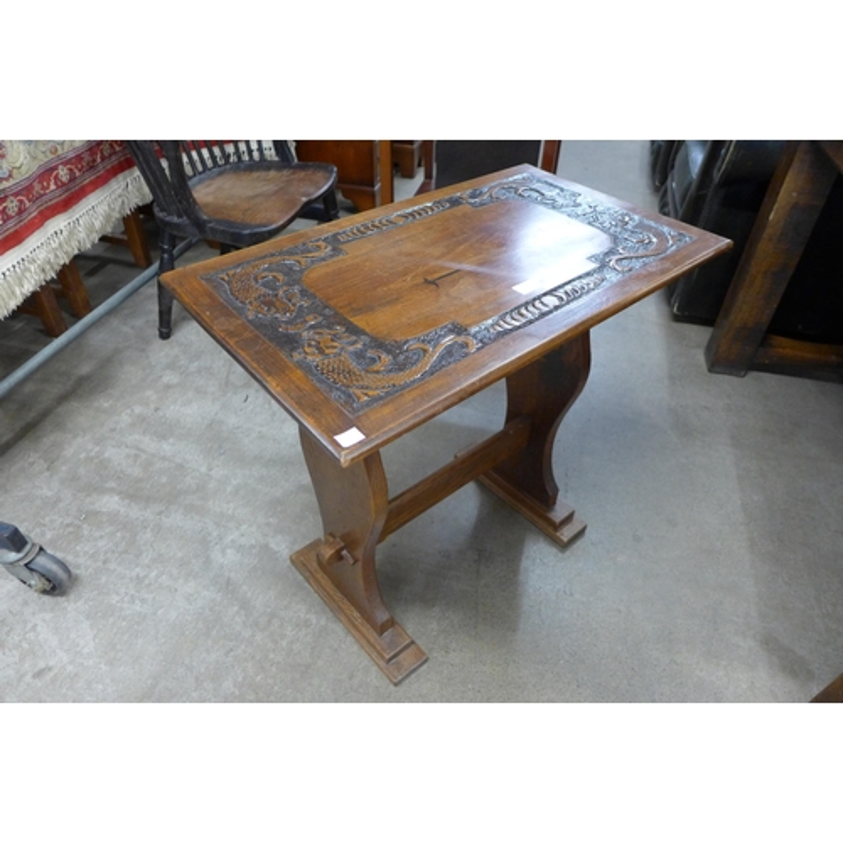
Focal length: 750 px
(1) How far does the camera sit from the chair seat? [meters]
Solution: About 1.9 m.
